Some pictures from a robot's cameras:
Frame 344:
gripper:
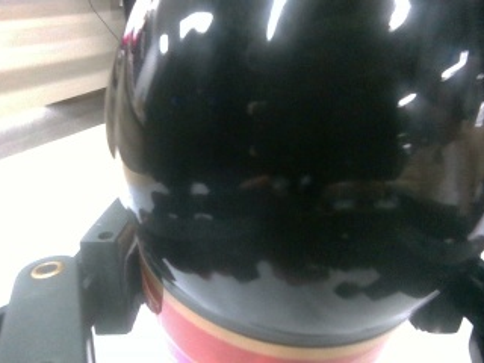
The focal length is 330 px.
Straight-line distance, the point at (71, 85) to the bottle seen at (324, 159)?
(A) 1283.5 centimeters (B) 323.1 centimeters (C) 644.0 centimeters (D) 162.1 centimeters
D
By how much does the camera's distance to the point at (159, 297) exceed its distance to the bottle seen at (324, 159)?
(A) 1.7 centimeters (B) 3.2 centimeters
B
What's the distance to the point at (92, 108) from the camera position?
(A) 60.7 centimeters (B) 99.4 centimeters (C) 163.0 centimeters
C
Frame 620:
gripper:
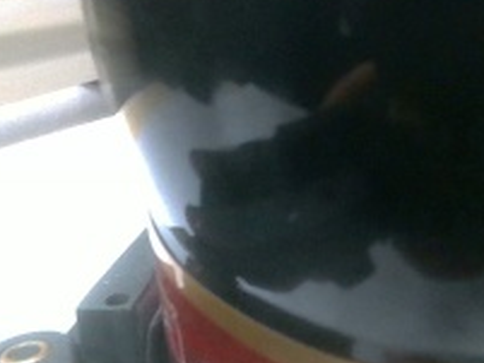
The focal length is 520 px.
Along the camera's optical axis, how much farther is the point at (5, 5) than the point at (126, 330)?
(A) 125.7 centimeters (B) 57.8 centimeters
A
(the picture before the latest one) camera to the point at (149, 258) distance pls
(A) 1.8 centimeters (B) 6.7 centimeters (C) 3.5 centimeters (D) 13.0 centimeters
B
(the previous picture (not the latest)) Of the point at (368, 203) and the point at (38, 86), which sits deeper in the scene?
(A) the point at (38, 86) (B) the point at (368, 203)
A
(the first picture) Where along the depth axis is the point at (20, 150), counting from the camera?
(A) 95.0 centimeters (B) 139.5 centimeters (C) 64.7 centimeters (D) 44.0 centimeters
B
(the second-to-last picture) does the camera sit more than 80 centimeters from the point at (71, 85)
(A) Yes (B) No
A
